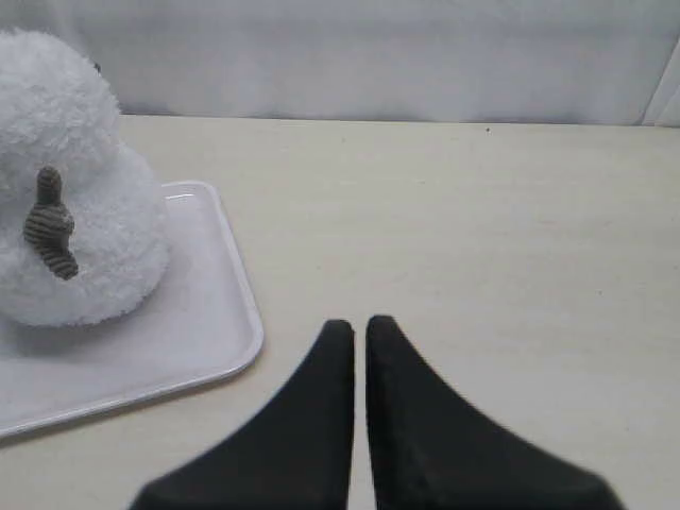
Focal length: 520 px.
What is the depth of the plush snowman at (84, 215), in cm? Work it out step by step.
Physical size: about 17.1 cm
Edges: (84, 57), (84, 323)
Size in pixels = 323 - 57 = 266 px
Distance from the camera = focal length * physical size / size in pixels = 520 * 17.1 / 266 = 33.4 cm
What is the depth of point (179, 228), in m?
0.480
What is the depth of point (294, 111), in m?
0.693
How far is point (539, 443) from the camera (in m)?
0.306
